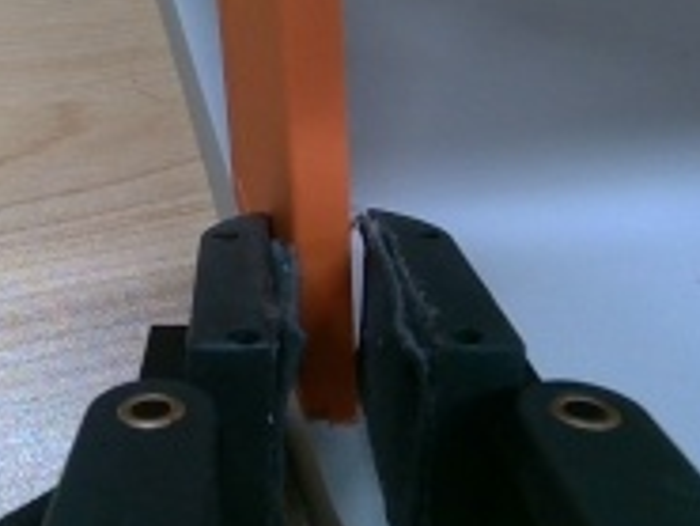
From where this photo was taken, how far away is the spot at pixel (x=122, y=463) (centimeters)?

6.2 cm

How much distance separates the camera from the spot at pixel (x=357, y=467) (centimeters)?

8.8 cm

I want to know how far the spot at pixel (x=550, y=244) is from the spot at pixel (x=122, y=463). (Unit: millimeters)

76 mm

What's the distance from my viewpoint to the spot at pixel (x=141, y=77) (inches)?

5.8 in

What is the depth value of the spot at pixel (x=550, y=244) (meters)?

0.121 m

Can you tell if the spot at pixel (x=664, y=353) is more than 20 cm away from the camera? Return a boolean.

False

